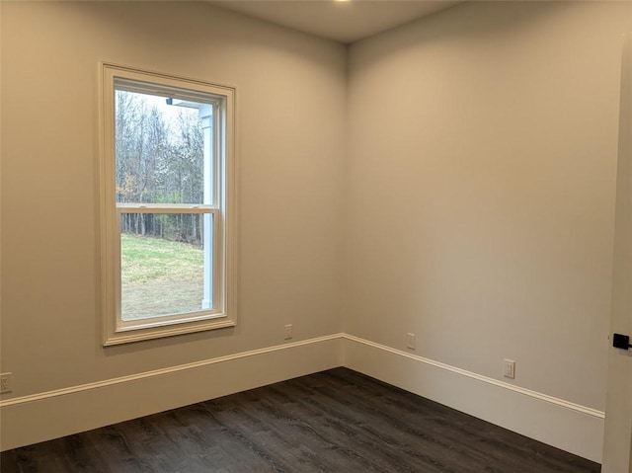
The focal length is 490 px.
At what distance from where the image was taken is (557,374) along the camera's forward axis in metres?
2.91

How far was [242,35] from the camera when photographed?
3604 millimetres

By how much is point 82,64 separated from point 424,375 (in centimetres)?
310

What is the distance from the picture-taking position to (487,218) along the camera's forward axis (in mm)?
3256

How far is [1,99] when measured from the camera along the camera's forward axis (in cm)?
270

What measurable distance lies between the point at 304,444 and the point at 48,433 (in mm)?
1503

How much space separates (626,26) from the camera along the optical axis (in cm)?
258

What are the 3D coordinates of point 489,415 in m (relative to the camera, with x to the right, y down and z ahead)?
(1.14, 1.18, 3.24)

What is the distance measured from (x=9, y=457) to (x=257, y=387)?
1.64 meters

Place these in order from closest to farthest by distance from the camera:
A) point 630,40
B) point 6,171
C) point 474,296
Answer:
1. point 630,40
2. point 6,171
3. point 474,296

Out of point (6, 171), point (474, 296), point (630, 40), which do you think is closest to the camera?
point (630, 40)

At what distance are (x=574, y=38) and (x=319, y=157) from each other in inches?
78.7

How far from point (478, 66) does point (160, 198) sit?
232 cm

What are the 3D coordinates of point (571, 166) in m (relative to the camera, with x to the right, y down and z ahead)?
(1.46, -0.40, 2.82)

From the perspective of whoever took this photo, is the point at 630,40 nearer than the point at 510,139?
Yes

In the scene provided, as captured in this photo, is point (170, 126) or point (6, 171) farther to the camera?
point (170, 126)

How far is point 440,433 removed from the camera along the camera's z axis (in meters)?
3.06

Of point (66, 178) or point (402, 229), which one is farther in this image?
point (402, 229)

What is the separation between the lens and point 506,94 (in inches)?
123

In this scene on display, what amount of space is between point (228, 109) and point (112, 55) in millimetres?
835

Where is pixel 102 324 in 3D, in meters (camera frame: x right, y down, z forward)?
(-1.33, 0.55, 3.07)

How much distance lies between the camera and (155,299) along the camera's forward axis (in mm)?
3404

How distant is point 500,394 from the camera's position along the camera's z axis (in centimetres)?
318
